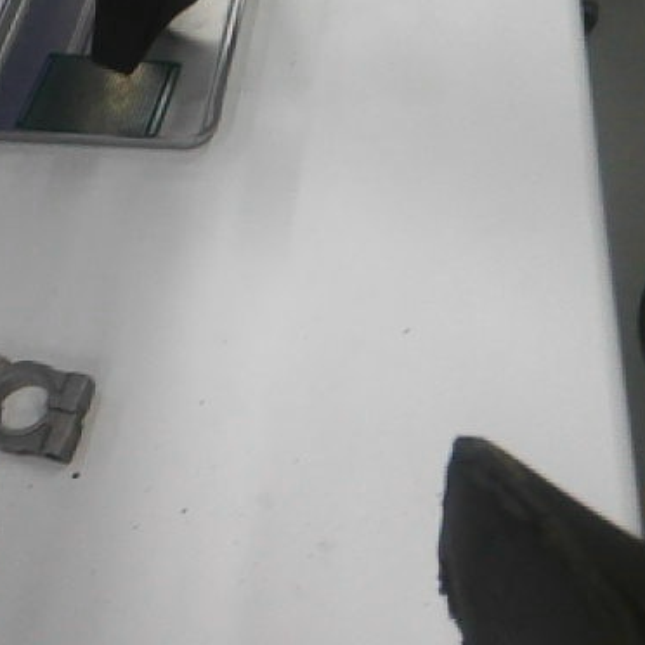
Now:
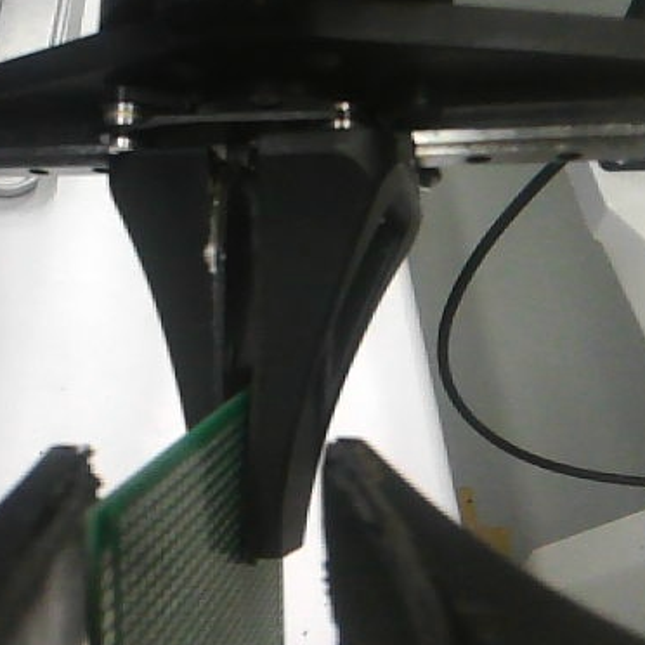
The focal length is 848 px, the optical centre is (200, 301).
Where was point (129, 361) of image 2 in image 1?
[290, 316]
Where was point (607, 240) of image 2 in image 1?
out of view
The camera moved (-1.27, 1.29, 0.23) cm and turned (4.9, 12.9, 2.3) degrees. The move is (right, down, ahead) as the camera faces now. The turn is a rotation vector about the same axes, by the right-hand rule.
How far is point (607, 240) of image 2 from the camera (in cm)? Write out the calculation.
Same point in image 1: out of view, so can't triangulate
Depth by eye ≈ 45.1 cm
